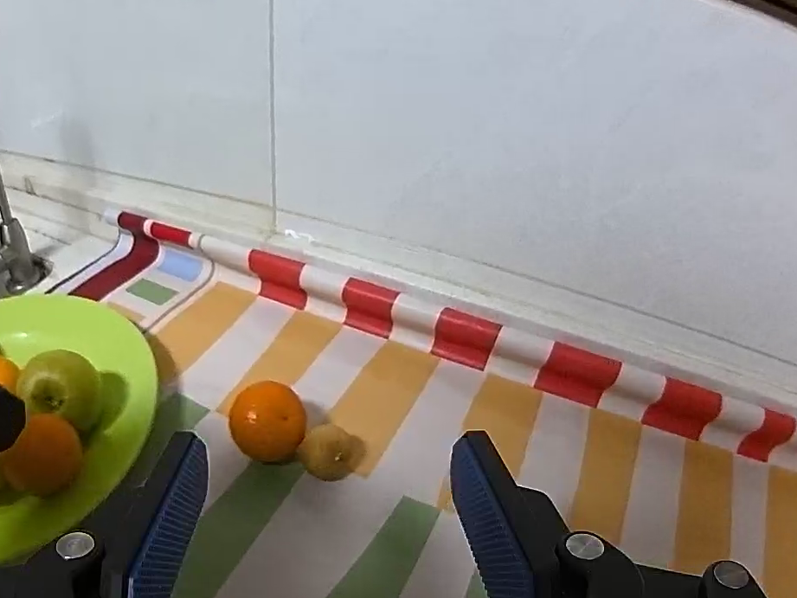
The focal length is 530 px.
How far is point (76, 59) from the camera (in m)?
0.396
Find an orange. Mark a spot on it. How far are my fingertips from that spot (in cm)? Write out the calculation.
Where the fingertips would meet: at (333, 443), depth ≈ 12.9 cm
Orange: at (266, 414), depth ≈ 25.6 cm
Ahead = object depth - fingertip depth = 25.6 - 12.9 = 12.7 cm
Right of the fingertips ≈ -3.2 cm
Down from the fingertips ≈ 2.1 cm
Distance = √(ahead² + right² + down²) = √(12.7² + (-3.2)² + 2.1²) = 13.3 cm
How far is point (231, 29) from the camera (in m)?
0.318
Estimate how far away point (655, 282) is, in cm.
27.1
